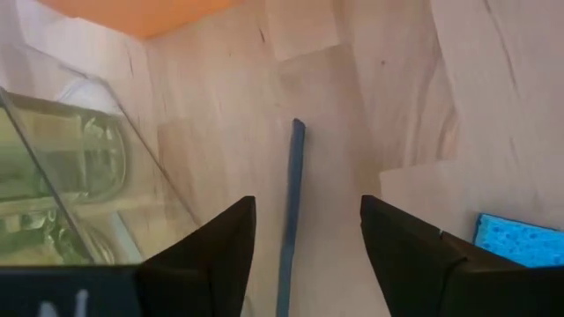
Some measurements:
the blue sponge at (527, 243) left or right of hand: Right.
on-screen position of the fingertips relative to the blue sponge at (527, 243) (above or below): Above.
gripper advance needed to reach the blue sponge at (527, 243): 0.014 m.
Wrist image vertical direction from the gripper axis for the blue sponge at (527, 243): Down.
